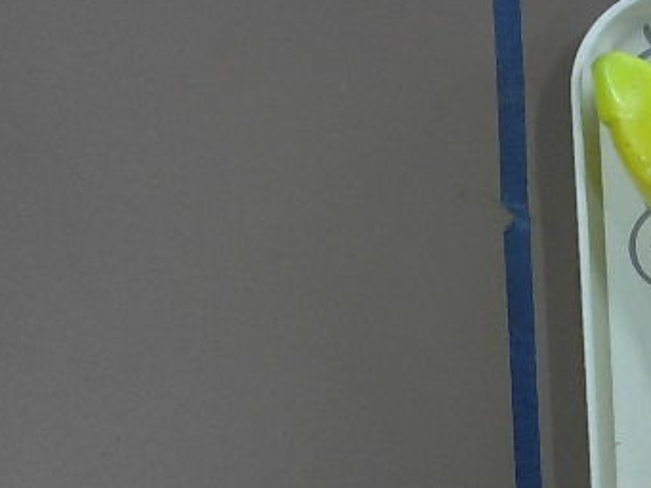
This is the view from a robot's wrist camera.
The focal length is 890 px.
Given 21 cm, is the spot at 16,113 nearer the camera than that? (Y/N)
N
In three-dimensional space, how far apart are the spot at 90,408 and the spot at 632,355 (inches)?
about 8.2 in
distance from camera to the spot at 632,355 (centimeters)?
about 32.6 cm
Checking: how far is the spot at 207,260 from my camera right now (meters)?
about 0.344 m
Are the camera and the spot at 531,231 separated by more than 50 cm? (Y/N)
N
